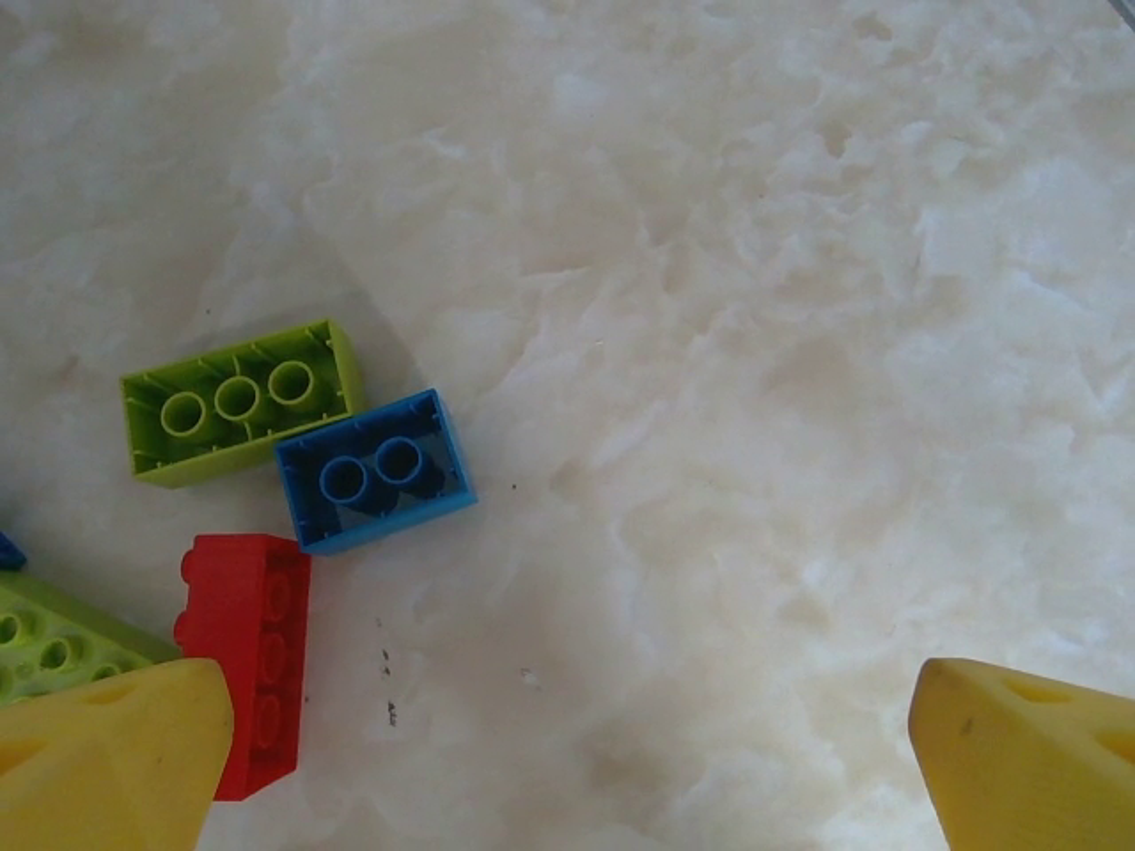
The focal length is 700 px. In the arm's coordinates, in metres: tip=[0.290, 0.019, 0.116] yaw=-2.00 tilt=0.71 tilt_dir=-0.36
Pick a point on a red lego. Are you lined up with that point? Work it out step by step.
Red lego: pixel (242, 619)
Going straight down, the gripper lands at: (592, 654)
Offset right in the image: about -0.088 m
Offset up in the image: about 0.010 m
Image right, in the arm's axes = (cos(yaw), sin(yaw)) = (cos(-2.00), sin(-2.00)) = (-0.416, -0.909)
Image up, in the arm's axes = (-sin(yaw), cos(yaw)) = (0.909, -0.416)
Move = offset right * image right + offset up * image up = -0.088 * (-0.416, -0.909) + 0.010 * (0.909, -0.416) = (0.046, 0.076) m
Goal = tip + move = (0.290, 0.019) + (0.046, 0.076) = (0.336, 0.095) m
Length of the move = sqrt(0.046^2 + 0.076^2) = 0.089 m
Lined up (within 0.02 m)? 0.089 >= 0.02, so no
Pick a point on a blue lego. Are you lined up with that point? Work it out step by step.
Blue lego: pixel (376, 474)
Going straight down, the gripper lands at: (592, 654)
Offset right in the image: about -0.059 m
Offset up in the image: about 0.050 m
Image right, in the arm's axes = (cos(yaw), sin(yaw)) = (cos(-2.00), sin(-2.00)) = (-0.416, -0.909)
Image up, in the arm's axes = (-sin(yaw), cos(yaw)) = (0.909, -0.416)
Move = offset right * image right + offset up * image up = -0.059 * (-0.416, -0.909) + 0.050 * (0.909, -0.416) = (0.070, 0.033) m
Goal = tip + move = (0.290, 0.019) + (0.070, 0.033) = (0.360, 0.052) m
Length of the move = sqrt(0.070^2 + 0.033^2) = 0.077 m
Lined up (within 0.02 m)? 0.077 >= 0.02, so no
